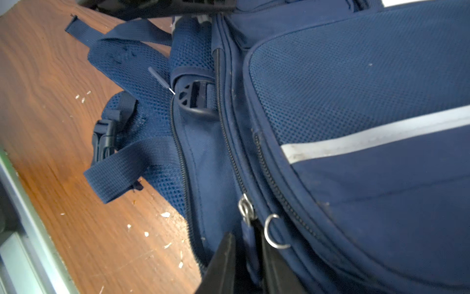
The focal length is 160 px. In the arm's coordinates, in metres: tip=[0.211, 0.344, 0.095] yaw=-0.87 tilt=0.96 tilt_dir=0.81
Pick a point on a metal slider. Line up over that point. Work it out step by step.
Metal slider: pixel (245, 207)
Going straight down, the gripper lands at: (236, 239)
Gap right in the picture ≈ 0.007 m
Gap up in the picture ≈ 0.014 m
Picture right, in the arm's axes = (cos(yaw), sin(yaw)) = (cos(-0.87), sin(-0.87)) = (0.645, -0.764)
Picture up, in the arm's axes = (-sin(yaw), cos(yaw)) = (0.764, 0.645)
Move = gap right × picture right + gap up × picture up = 0.007 × (0.645, -0.764) + 0.014 × (0.764, 0.645) = (0.015, 0.004) m
Target = tip + move = (0.211, 0.344) + (0.015, 0.004) = (0.226, 0.348) m
Distance to move = √(0.015² + 0.004²) = 0.016 m
Lined up already (within 0.02 m)? 0.016 < 0.02, so yes
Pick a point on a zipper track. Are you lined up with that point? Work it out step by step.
Zipper track: pixel (229, 142)
Going straight down, the gripper lands at: (236, 239)
Gap right in the picture ≈ -0.002 m
Gap up in the picture ≈ 0.047 m
Picture right, in the arm's axes = (cos(yaw), sin(yaw)) = (cos(-0.87), sin(-0.87)) = (0.645, -0.764)
Picture up, in the arm's axes = (-sin(yaw), cos(yaw)) = (0.764, 0.645)
Move = gap right × picture right + gap up × picture up = -0.002 × (0.645, -0.764) + 0.047 × (0.764, 0.645) = (0.035, 0.032) m
Target = tip + move = (0.211, 0.344) + (0.035, 0.032) = (0.246, 0.376) m
Distance to move = √(0.035² + 0.032²) = 0.047 m
Lined up (within 0.02 m)? 0.047 ≥ 0.02, so no
